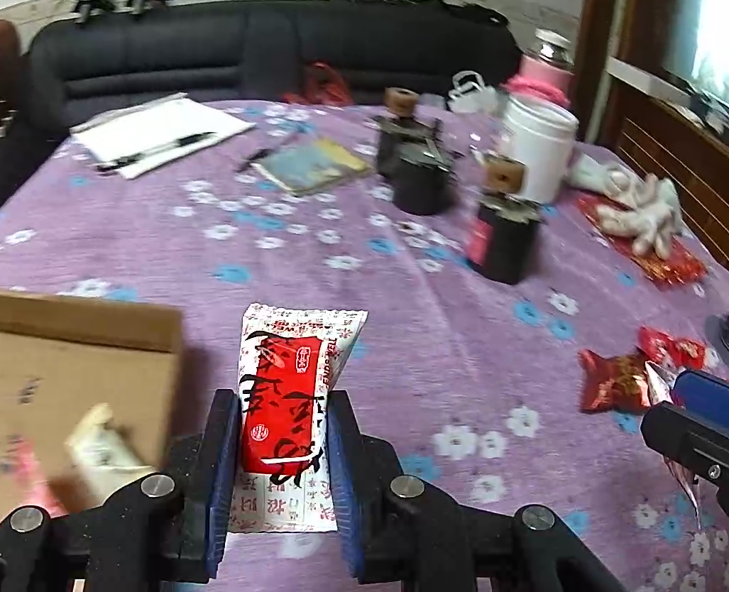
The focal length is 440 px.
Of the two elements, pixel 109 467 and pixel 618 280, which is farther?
pixel 618 280

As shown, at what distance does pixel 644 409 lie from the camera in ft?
0.898

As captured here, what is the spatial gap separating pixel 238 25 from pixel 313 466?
1.426 m

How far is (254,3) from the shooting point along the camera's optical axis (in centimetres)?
120.0

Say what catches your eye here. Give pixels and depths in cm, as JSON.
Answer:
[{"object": "cardboard box", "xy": [58, 310], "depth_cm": 22.2}, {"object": "red-and-white snack packet", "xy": [292, 402], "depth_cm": 11.1}, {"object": "counter", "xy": [463, 310], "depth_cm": 31.8}]

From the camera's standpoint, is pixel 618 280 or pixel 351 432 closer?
pixel 351 432

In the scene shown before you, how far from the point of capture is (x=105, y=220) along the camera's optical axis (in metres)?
0.343

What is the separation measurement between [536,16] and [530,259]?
165.2 cm

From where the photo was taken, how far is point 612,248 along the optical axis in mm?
426

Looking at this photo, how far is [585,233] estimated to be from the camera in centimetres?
44.4

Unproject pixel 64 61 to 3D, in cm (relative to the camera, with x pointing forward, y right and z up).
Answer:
(103.4, -95.0, 79.3)

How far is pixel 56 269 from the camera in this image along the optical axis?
28.2 centimetres

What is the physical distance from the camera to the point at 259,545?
0.585 ft

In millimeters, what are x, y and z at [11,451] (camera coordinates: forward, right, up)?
(171, -189, -90)

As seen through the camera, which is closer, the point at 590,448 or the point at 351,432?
the point at 351,432

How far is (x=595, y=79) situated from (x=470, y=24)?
0.532 metres

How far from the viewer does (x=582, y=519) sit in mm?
208

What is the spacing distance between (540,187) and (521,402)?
0.935ft
